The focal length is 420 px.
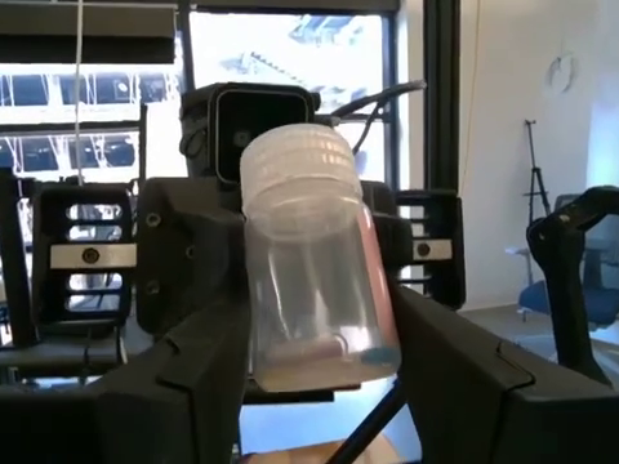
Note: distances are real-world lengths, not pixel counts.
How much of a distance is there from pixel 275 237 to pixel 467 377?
2.02 inches

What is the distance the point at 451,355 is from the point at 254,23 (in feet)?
11.760

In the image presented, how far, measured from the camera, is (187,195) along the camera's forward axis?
15.6 cm

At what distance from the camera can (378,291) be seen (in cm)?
9.6

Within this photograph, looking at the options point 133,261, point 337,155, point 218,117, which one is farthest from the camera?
point 218,117

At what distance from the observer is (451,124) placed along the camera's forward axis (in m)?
0.555

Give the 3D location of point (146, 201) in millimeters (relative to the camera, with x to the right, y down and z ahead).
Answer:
(-62, -11, 154)

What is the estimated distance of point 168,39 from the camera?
297.1 cm

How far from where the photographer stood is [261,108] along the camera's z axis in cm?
20.2

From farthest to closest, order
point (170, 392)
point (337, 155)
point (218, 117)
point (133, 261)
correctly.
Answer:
point (218, 117), point (133, 261), point (337, 155), point (170, 392)

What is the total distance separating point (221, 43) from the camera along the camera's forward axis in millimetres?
3187

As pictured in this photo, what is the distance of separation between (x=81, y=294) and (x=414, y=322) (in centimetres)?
13.9

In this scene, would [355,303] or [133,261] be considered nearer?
[355,303]

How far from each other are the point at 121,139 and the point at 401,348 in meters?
3.346

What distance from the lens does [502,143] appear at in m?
3.484

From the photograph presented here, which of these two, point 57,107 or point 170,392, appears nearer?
point 170,392

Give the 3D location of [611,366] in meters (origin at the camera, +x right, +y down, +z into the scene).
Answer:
(1.900, 0.850, 2.723)

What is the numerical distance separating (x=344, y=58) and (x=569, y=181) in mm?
2084

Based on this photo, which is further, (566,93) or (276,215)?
(566,93)

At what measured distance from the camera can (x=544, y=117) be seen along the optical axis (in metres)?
3.465

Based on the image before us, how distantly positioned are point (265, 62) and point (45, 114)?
5.475 ft

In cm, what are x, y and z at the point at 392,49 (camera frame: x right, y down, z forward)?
(68.2, -150.9, 350.4)

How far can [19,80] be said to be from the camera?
279.3 centimetres
